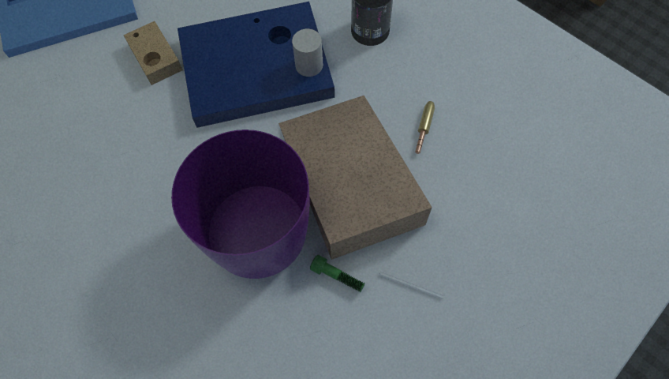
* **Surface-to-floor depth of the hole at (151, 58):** 1.4 cm
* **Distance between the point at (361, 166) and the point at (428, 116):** 11.2 cm
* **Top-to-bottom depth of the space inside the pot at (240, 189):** 11.2 cm
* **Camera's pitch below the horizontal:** 66°
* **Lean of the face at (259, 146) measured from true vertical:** 3°
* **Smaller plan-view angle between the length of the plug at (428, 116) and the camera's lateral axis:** 73°
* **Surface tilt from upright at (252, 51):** 90°
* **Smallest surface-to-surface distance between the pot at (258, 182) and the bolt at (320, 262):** 1.8 cm
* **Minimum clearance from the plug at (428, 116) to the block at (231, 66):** 11.0 cm
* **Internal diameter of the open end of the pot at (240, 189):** 12.6 cm
